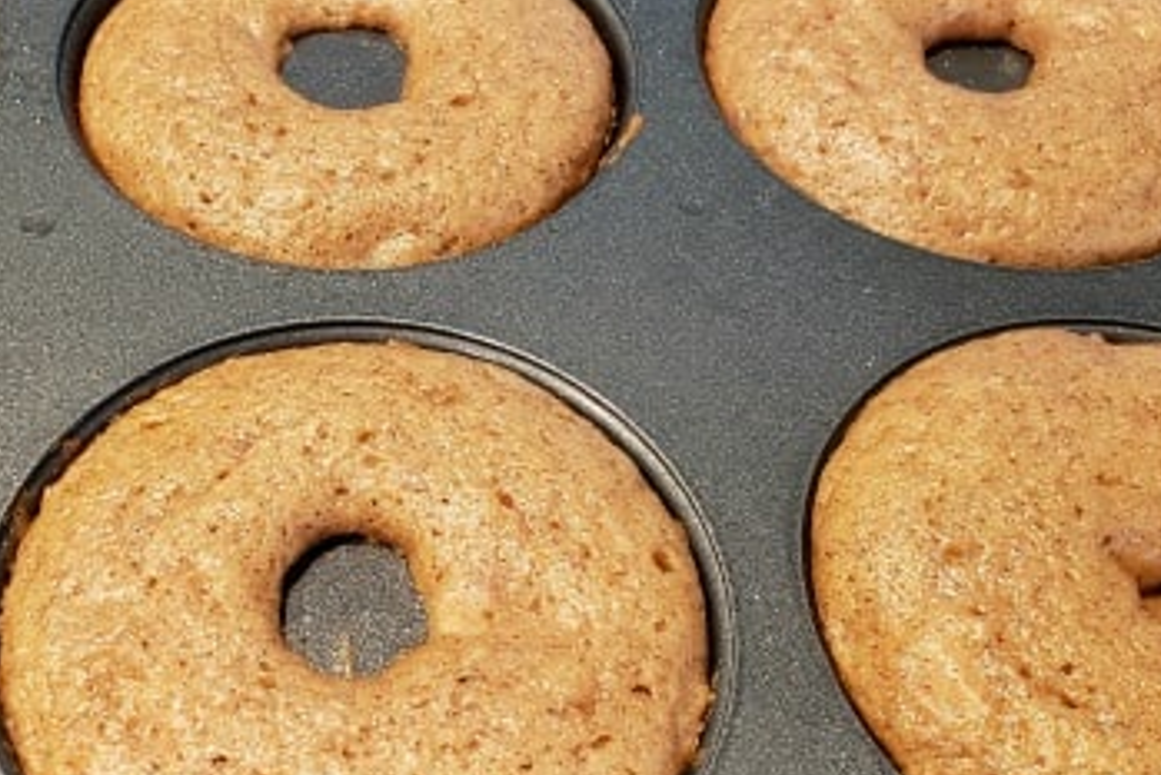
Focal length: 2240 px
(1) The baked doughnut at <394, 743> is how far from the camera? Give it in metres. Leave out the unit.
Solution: 0.25
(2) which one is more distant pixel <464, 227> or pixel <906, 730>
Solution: pixel <464, 227>
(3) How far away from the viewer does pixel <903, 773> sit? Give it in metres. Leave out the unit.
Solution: 0.26
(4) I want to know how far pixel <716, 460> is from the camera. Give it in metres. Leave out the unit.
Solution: 0.27
